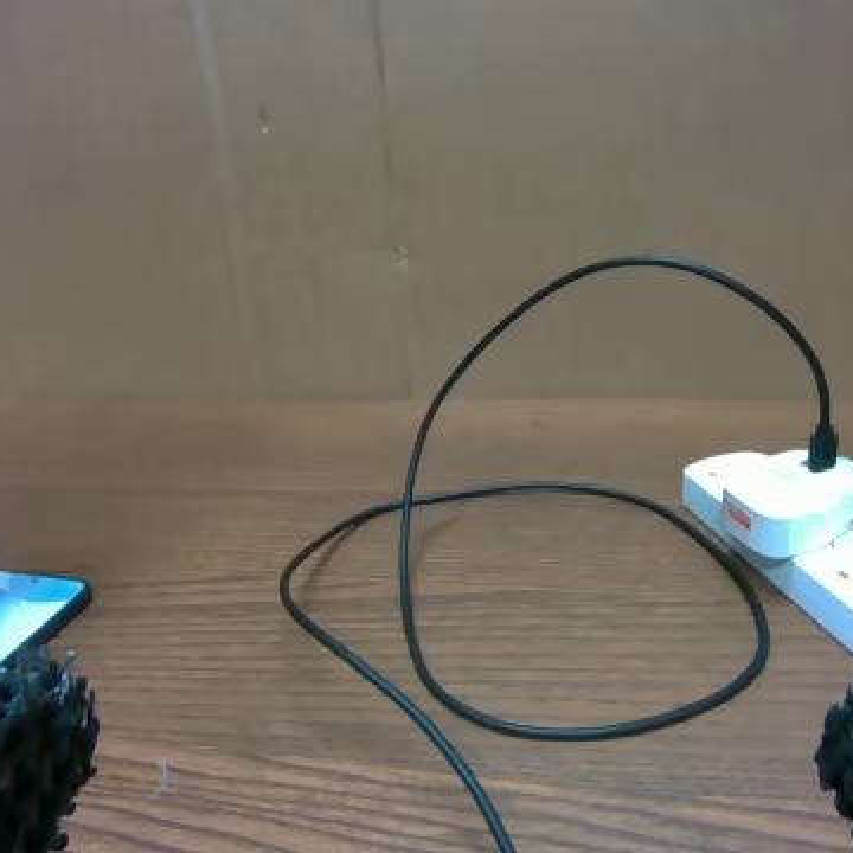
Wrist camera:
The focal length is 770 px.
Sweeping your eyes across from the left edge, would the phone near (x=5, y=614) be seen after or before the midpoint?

before

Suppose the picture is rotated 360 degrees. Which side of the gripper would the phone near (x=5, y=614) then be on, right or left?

left

